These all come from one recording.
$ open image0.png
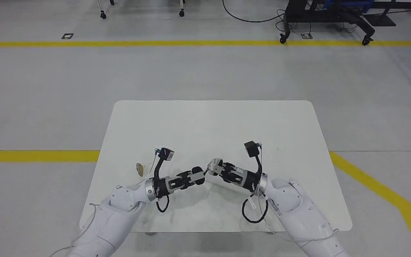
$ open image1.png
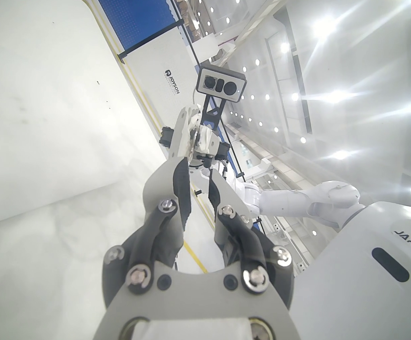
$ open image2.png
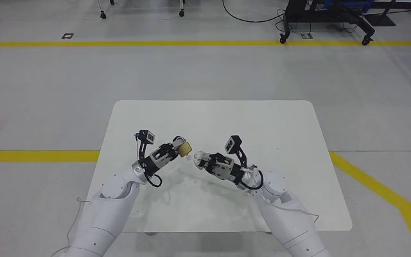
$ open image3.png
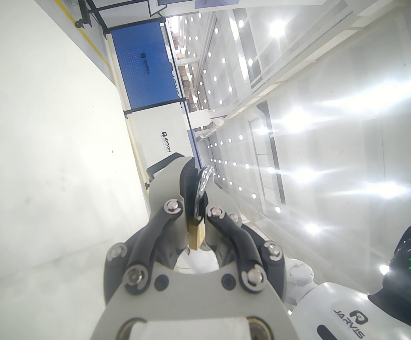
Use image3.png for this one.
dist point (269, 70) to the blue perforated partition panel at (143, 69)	3.15m
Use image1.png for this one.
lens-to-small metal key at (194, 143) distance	0.14m
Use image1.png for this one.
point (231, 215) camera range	0.09m
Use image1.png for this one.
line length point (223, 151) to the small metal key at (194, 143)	0.07m
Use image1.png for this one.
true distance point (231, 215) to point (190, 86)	2.98m
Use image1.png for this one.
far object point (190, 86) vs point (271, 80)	point (271, 80)
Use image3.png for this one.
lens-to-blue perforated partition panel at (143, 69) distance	2.83m
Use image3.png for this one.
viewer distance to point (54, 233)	0.20m
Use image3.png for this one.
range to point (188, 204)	0.11m
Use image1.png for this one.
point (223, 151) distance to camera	0.20m
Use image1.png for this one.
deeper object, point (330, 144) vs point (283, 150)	point (283, 150)
